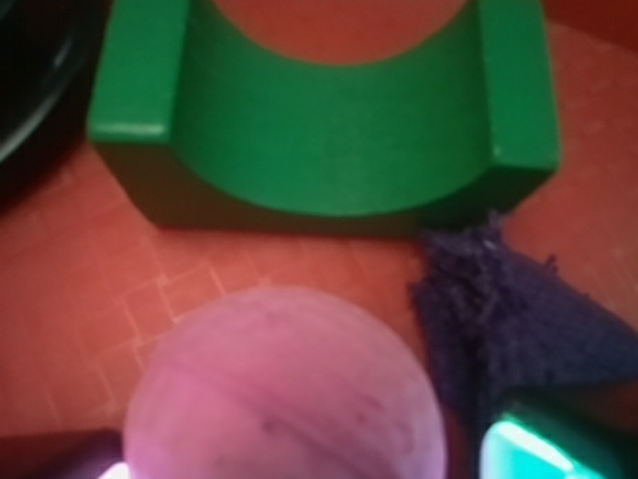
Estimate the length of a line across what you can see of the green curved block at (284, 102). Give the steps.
True size ≈ 6.1 cm
Edges: (92, 86), (558, 126)
Apparent size = √((558 − 92)² + (126 − 86)²) = 468 px
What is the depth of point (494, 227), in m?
0.069
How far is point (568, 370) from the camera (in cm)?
6.6
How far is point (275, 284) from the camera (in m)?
0.082
